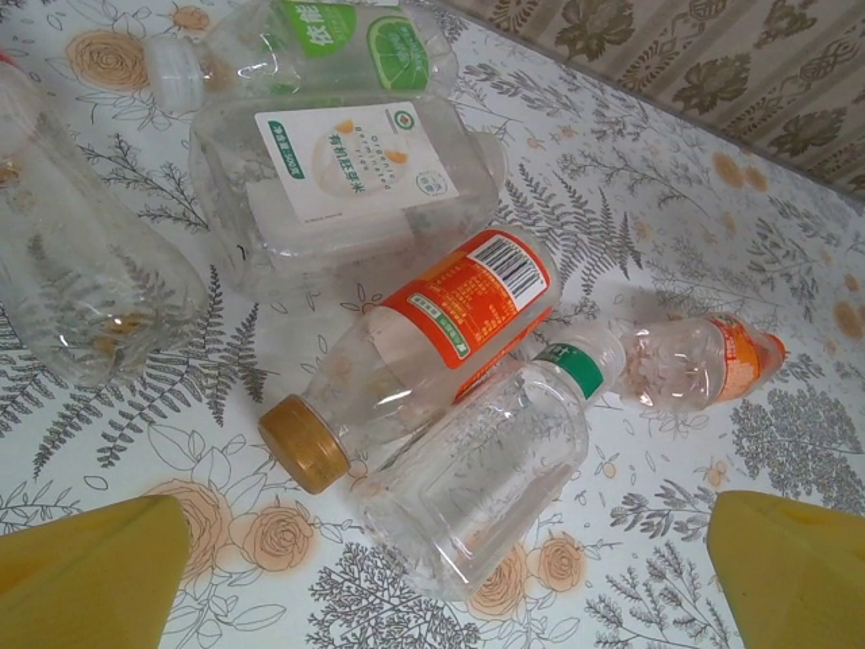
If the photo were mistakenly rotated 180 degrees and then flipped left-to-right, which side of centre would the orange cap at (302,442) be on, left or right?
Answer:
Left
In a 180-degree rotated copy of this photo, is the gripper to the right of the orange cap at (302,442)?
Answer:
No
